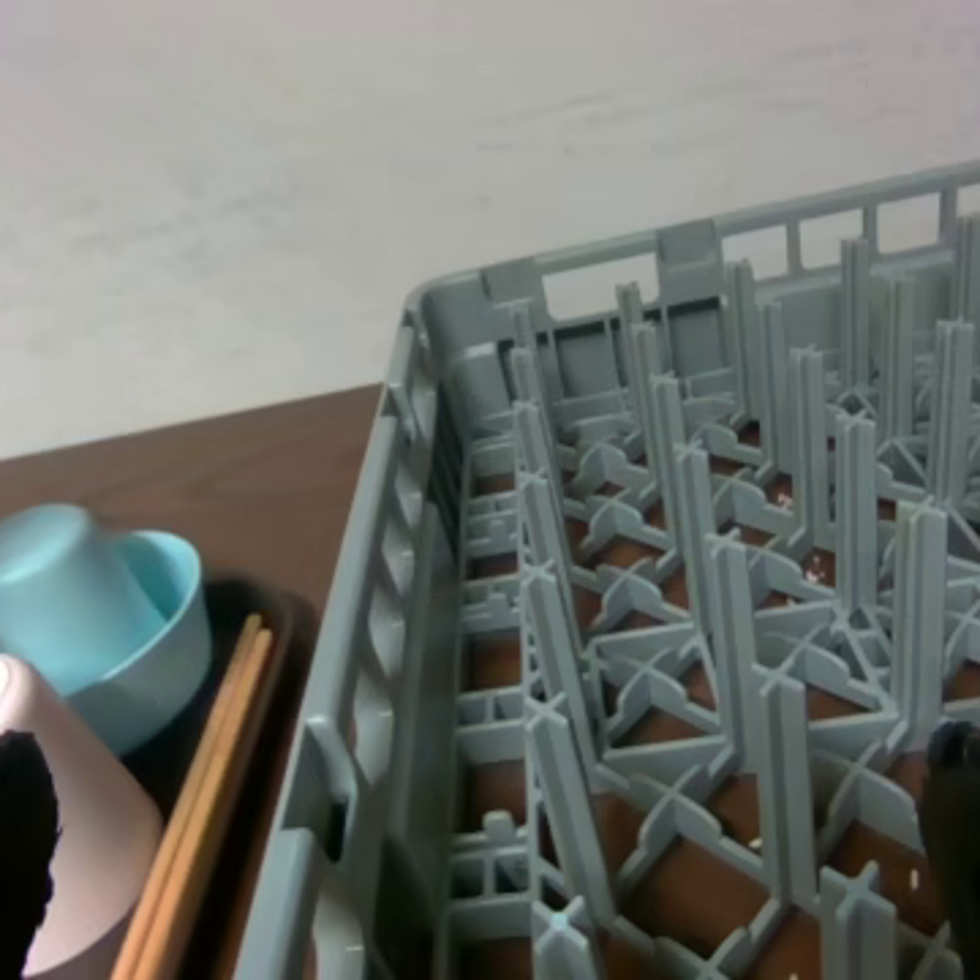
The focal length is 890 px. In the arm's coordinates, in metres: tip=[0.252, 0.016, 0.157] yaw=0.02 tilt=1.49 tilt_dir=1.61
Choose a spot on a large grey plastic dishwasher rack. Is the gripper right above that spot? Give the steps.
Large grey plastic dishwasher rack: pixel (798, 507)
Going straight down, the gripper lands: below the image
Offset right in the image ≈ 0.106 m
Offset up in the image ≈ 0.258 m
Image right, in the arm's axes = (cos(yaw), sin(yaw)) = (cos(0.02), sin(0.02)) = (1.000, 0.020)
Image up, in the arm's axes = (-sin(yaw), cos(yaw)) = (-0.020, 1.000)
Move = offset right × image right + offset up × image up = 0.106 × (1.000, 0.020) + 0.258 × (-0.020, 1.000) = (0.101, 0.260) m
New position = tip + move = (0.252, 0.016) + (0.101, 0.260) = (0.353, 0.276) m
Length of the move = √(0.101² + 0.260²) = 0.279 m
Lined up (within 0.02 m)? 0.279 ≥ 0.02, so no
